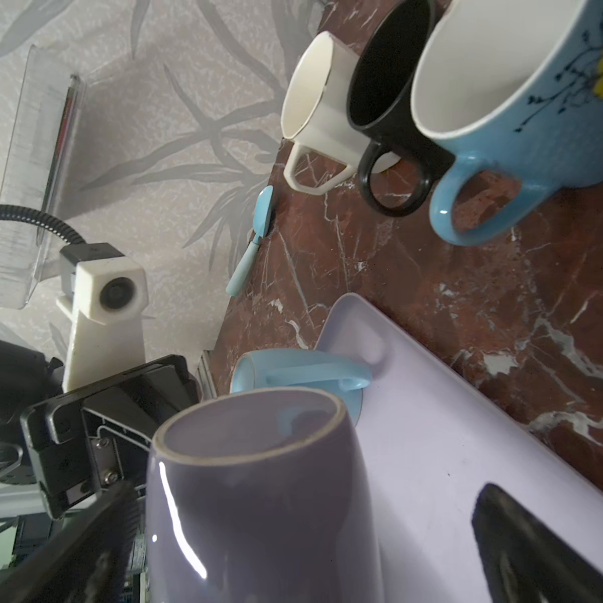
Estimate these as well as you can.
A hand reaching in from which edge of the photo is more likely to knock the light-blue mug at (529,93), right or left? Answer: Right.
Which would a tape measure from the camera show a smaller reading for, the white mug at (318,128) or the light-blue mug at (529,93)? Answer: The light-blue mug.
